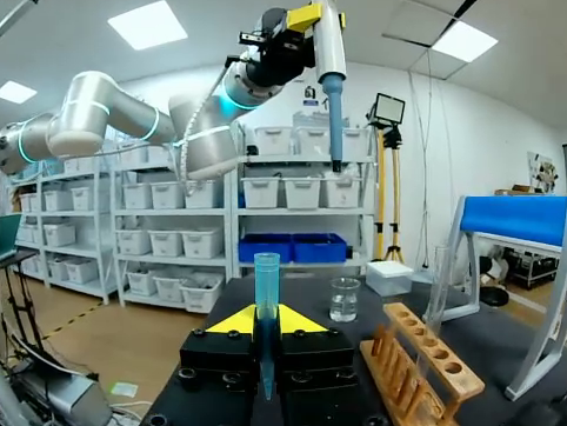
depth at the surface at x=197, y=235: 193.2 cm
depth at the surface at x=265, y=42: 25.9 cm
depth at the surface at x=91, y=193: 195.5 cm
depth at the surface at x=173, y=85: 241.8 cm
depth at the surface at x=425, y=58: 206.9 cm
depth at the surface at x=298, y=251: 186.9 cm
